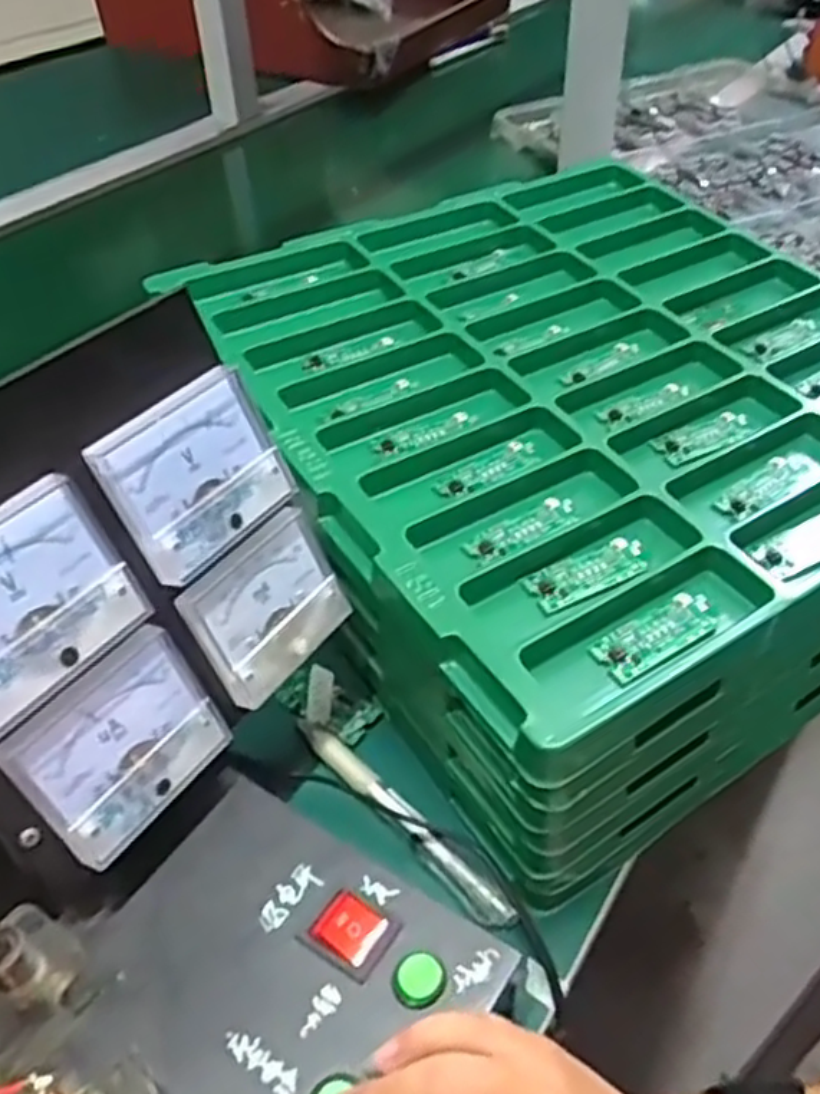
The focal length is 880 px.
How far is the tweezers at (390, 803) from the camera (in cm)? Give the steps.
Edges: (302, 721), (508, 926)
Actual size across the line of sight ~ 13.2 cm
Apparent size = sqrt((508 - 302)**2 + (926 - 721)**2) = 291 px
Depth = focal length * actual size / apparent size = 880 * 13.2 / 291 = 39.9 cm
